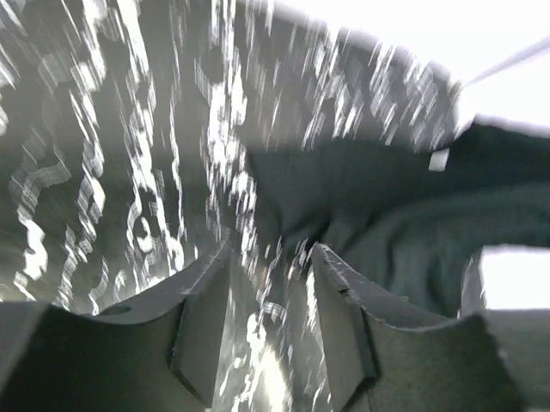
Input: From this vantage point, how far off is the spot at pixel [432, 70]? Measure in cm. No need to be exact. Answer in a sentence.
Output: The spot at pixel [432, 70] has a depth from the camera of 73 cm.
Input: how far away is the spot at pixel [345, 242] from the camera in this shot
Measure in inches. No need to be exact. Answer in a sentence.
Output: Along the camera's viewing axis, the spot at pixel [345, 242] is 20 in out.
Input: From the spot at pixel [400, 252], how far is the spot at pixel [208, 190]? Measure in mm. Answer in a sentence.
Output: The 3D distance between the spot at pixel [400, 252] and the spot at pixel [208, 190] comes to 304 mm.
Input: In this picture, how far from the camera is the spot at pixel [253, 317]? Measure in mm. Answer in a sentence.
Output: The spot at pixel [253, 317] is at a depth of 439 mm.
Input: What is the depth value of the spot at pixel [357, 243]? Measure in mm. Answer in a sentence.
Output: The spot at pixel [357, 243] appears at a camera distance of 520 mm.
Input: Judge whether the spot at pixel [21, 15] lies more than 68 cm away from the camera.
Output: No.
